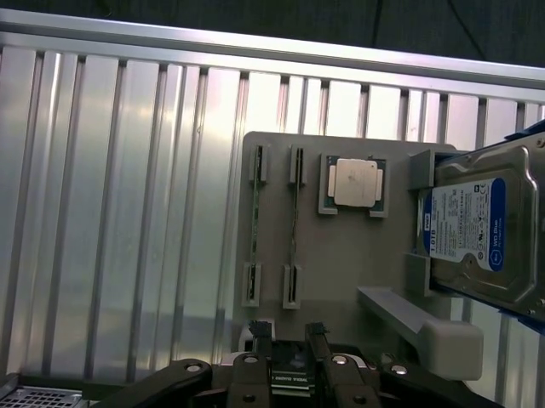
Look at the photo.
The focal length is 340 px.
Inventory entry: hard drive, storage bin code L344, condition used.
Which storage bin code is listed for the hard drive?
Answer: L344
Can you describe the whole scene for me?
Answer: A grey board with two thin upright cards in holders and a silver-topped processor rests on a shiny ridged metal surface. A hard drive with a white and blue label sits on the right, and black gripper parts reach in from the bottom. The background beyond the metal edge is dark.
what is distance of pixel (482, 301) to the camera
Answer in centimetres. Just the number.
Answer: 21.9
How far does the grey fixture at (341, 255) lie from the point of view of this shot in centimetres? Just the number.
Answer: 31.4
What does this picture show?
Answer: It shows a gripper in front of a grey board holding computer parts, set on a ridged metal surface.
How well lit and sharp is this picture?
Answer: It is dim around the edges with a bright glare on the ridged metal near the middle, and the main objects are reasonably clear.
